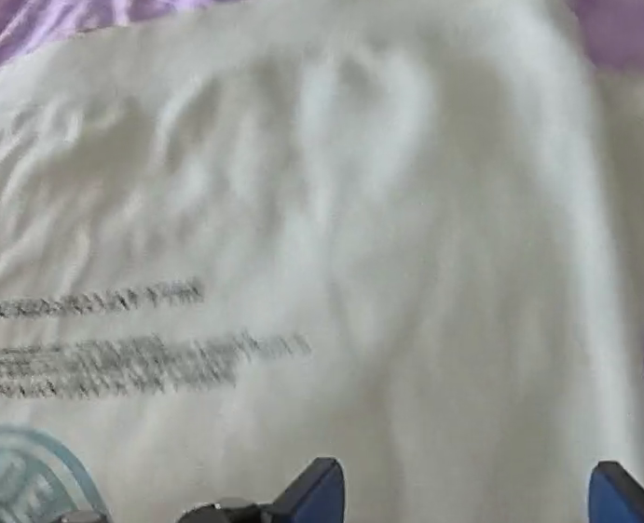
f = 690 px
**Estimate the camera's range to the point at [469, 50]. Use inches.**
around 11.8in

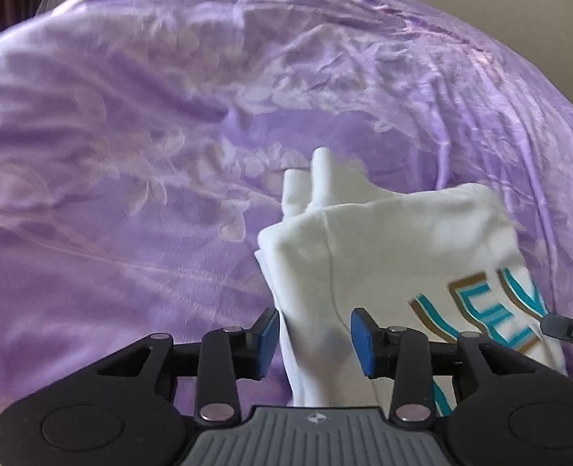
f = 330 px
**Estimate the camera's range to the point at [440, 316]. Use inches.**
around 7.9in

